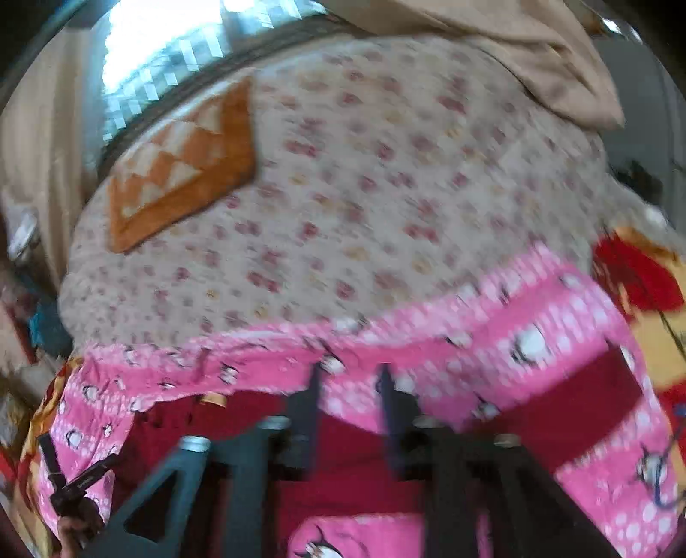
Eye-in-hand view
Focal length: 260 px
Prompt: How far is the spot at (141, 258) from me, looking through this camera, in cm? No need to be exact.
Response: ~43 centimeters

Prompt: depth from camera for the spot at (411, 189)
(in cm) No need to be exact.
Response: ~38 centimeters

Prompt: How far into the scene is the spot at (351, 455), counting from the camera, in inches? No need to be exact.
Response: ~10 inches

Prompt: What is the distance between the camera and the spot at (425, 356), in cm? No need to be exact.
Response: ~36 centimeters

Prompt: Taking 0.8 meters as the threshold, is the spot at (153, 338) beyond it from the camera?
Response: no

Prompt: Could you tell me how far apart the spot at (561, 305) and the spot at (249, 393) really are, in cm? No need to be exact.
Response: ~47 centimeters

